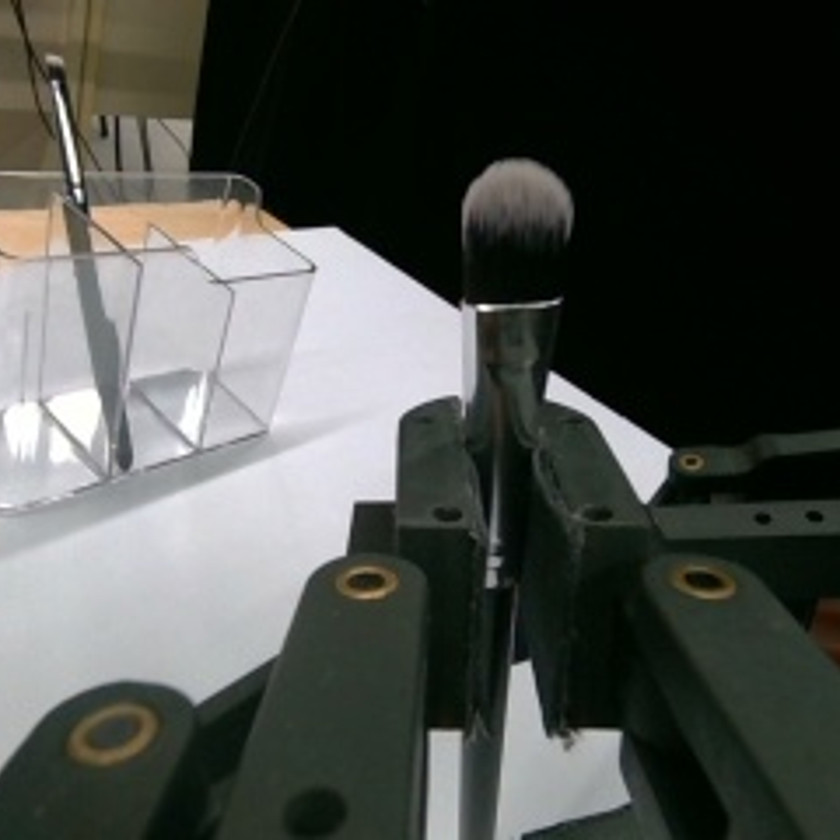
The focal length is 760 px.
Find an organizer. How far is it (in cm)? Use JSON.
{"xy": [117, 309], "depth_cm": 24.8}
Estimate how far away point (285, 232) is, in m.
0.571
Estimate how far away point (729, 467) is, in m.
0.171
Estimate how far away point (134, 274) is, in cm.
24.4
